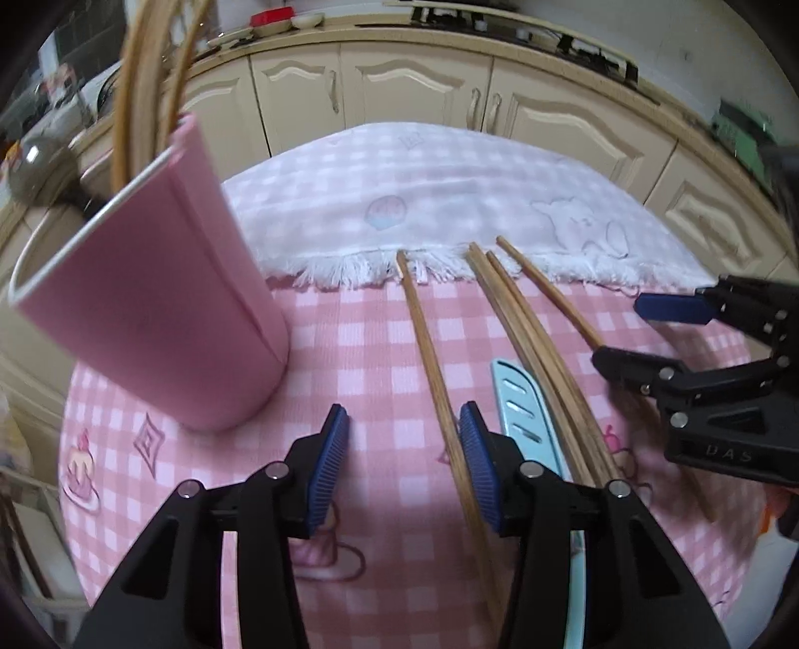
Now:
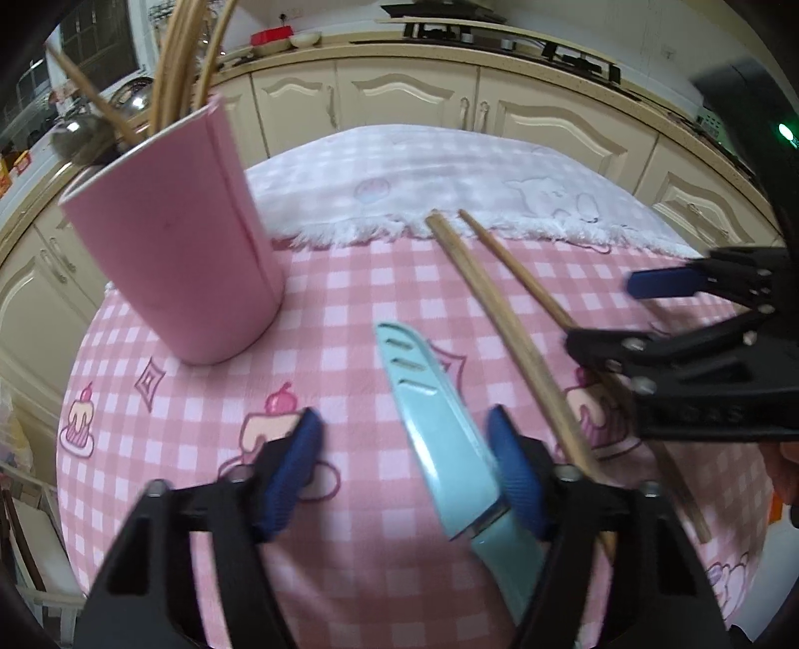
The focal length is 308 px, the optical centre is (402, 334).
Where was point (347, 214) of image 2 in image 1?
[358, 244]
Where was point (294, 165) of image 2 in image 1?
[295, 171]
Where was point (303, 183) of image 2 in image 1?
[305, 198]
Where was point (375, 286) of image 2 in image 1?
[393, 345]
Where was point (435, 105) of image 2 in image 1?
[444, 93]
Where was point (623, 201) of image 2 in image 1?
[650, 228]
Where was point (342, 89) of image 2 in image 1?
[345, 73]
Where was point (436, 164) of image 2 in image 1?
[456, 179]
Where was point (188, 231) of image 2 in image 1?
[168, 326]
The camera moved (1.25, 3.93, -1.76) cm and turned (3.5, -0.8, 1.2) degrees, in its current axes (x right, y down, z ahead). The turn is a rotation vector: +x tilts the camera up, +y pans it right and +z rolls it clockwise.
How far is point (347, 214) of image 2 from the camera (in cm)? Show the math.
Same point in image 1: (358, 244)
Lens distortion: too large to triangulate
Depth ≈ 19.3 cm
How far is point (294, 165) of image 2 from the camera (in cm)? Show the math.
Same point in image 1: (295, 171)
Lens distortion: too large to triangulate
Depth ≈ 24.1 cm
